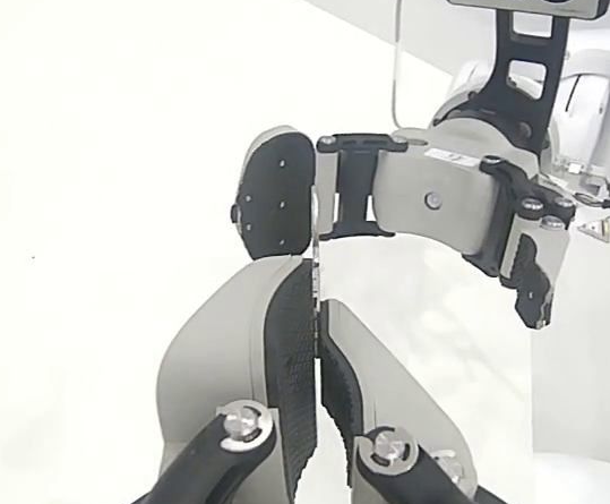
Input: the depth at the surface at (104, 73), in centimetres? Format: JSON
Output: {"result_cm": 47.2}
Input: camera distance: the surface at (344, 164) less than the surface at (453, 374)? Format: JSON
Output: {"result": true}
Input: How far away from the viewer does the surface at (445, 204) sit, in centimetres? Format: JSON
Output: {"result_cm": 24.4}
Input: dist the surface at (213, 103) to the surface at (104, 73), in centimetres? Format: JSON
Output: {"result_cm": 9.1}
Input: Which is the far one, the surface at (161, 40) or the surface at (591, 257)? Format: JSON
Output: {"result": "surface at (591, 257)"}
Input: I'd like the distance from the camera to the surface at (213, 103). [centimetres] Format: JSON
Output: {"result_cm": 49.4}
Input: How far is the surface at (591, 257) away from the surface at (344, 164), in centimetres? Format: JSON
Output: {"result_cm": 163.2}
